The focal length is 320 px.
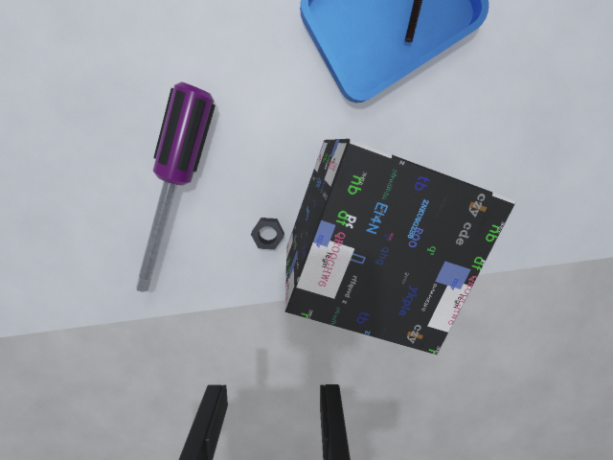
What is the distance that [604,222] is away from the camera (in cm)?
23.2

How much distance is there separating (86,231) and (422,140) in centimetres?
23.3

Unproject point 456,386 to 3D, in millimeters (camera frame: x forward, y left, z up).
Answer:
(265, -125, -131)

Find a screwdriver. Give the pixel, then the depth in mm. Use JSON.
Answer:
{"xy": [175, 160], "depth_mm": 183}

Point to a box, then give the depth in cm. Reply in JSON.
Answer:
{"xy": [388, 245], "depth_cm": 13.2}

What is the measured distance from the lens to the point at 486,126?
0.209 meters

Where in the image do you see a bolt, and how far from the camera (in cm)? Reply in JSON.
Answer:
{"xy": [413, 20], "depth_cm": 18.2}

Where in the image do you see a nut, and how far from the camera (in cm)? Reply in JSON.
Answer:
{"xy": [263, 241], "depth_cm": 21.6}

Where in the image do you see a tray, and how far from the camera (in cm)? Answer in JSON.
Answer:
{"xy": [378, 37], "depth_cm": 18.9}

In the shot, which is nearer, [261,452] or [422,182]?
[422,182]

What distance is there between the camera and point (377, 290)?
5.41 inches

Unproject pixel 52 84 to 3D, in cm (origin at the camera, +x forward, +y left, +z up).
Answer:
(18.9, 15.2, 8.6)

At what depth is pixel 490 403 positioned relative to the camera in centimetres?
27.2

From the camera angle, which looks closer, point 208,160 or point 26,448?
point 208,160

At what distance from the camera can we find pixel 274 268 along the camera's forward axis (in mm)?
228

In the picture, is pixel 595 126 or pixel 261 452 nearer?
pixel 595 126

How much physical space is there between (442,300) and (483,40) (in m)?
0.165

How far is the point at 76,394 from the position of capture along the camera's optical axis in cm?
24.8

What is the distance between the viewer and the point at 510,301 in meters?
0.246

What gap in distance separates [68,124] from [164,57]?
0.073m

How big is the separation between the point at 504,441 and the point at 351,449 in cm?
13.7

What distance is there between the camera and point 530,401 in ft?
0.897
